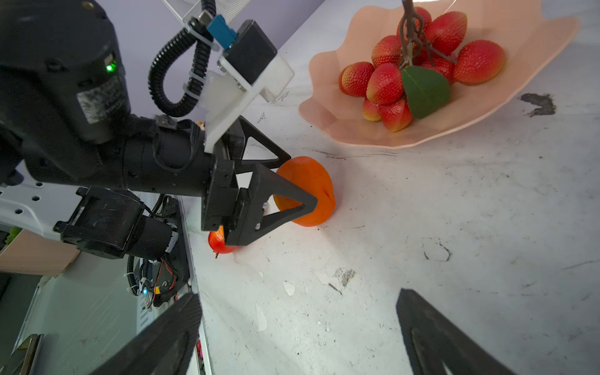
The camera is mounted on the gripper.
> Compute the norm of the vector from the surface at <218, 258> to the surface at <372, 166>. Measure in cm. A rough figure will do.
The straight-line distance between the surface at <218, 258> and the surface at <372, 166> is 25 centimetres.
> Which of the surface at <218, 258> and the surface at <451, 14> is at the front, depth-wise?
The surface at <218, 258> and the surface at <451, 14> differ in depth, and the closer of them is the surface at <451, 14>.
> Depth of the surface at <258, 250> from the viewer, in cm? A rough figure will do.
From the viewpoint of this photo, the surface at <258, 250> is 29 centimetres away.
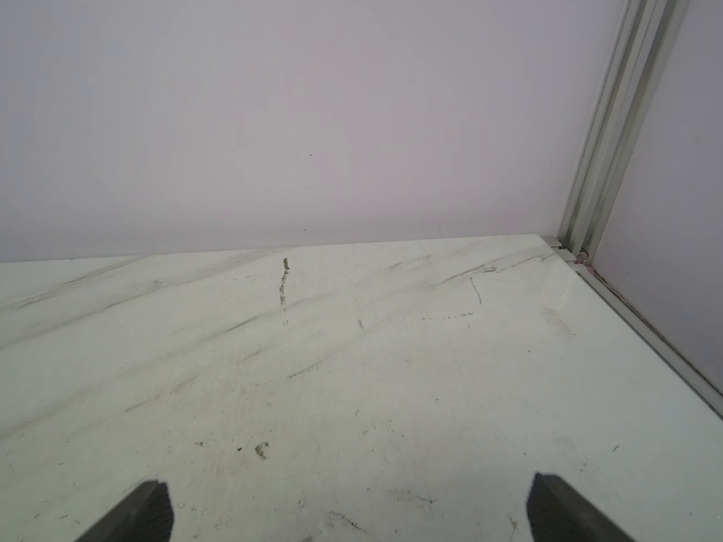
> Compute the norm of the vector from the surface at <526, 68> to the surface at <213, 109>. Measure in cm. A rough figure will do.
The straight-line distance between the surface at <526, 68> and the surface at <213, 109> is 30 centimetres.
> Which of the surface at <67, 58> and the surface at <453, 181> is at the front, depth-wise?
The surface at <67, 58> and the surface at <453, 181> differ in depth, and the closer of them is the surface at <67, 58>.
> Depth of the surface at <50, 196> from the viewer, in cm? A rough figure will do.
From the viewpoint of this photo, the surface at <50, 196> is 38 centimetres away.
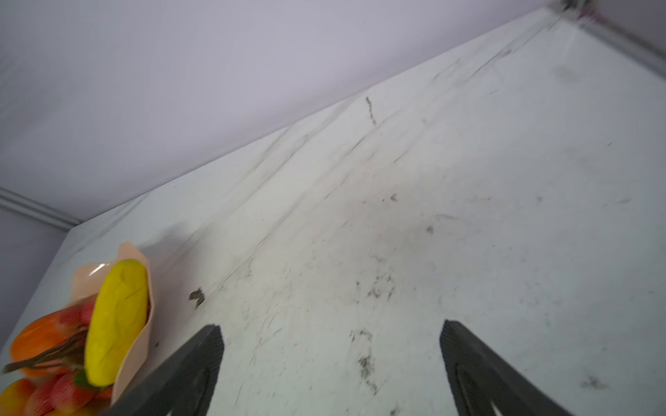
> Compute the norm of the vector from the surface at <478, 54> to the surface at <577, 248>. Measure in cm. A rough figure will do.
The straight-line distance between the surface at <478, 54> and the surface at <577, 248> is 29 centimetres.
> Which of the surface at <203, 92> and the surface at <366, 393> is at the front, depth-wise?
The surface at <203, 92> and the surface at <366, 393> differ in depth, and the closer of them is the surface at <366, 393>.
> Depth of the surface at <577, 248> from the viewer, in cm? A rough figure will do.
From the viewpoint of this photo, the surface at <577, 248> is 20 centimetres away.
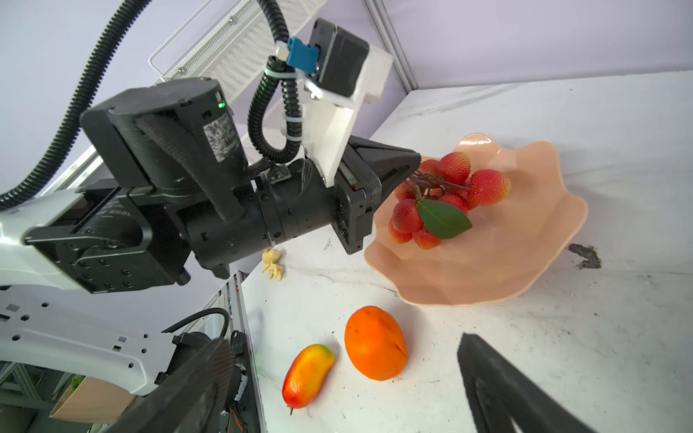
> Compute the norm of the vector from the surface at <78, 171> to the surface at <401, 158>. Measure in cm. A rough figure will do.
The straight-line distance between the surface at <78, 171> and the surface at <401, 158> is 62 centimetres.
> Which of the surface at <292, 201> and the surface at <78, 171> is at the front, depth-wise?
The surface at <292, 201> and the surface at <78, 171> differ in depth, and the closer of them is the surface at <292, 201>.
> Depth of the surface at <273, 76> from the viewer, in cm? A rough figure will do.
From the viewpoint of this photo, the surface at <273, 76> is 13 centimetres away.
